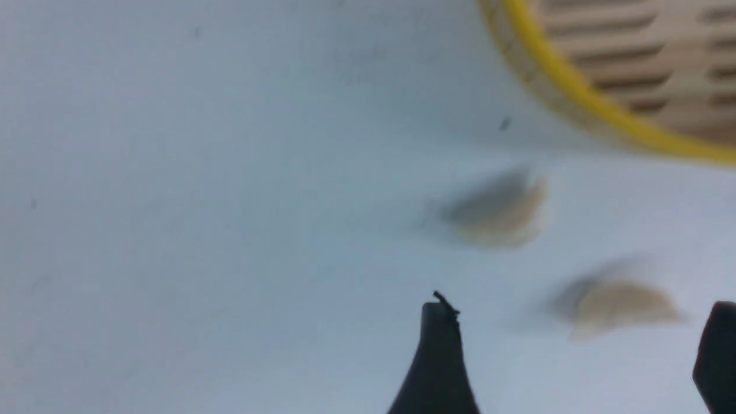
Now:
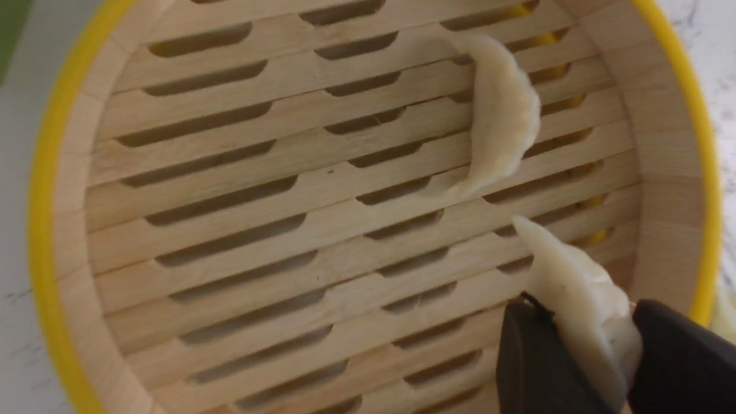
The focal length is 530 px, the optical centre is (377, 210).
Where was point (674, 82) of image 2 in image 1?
out of view
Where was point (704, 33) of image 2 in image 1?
out of view
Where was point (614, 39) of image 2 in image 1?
out of view
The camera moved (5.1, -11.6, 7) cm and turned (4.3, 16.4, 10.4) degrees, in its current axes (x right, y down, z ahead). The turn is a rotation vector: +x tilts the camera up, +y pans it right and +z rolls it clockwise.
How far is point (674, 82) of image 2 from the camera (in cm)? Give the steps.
In image 1: out of view, so can't triangulate
Depth by eye ≈ 19.2 cm
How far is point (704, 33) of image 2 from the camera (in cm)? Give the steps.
In image 1: out of view, so can't triangulate
Depth by eye ≈ 27.2 cm
